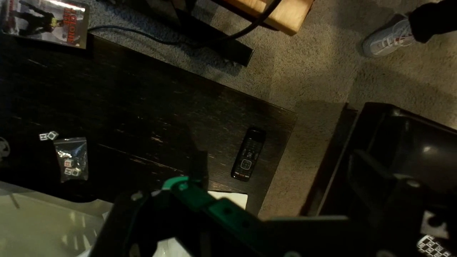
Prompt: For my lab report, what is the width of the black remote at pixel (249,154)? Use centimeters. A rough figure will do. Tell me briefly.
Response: That'd be about 6cm.

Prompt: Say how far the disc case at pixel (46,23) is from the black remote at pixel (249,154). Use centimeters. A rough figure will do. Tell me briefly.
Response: It's about 60cm.

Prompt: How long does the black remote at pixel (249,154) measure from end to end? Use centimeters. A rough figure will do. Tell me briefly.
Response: 16cm.

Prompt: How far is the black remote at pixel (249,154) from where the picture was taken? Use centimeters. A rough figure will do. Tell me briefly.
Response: Close to 75cm.

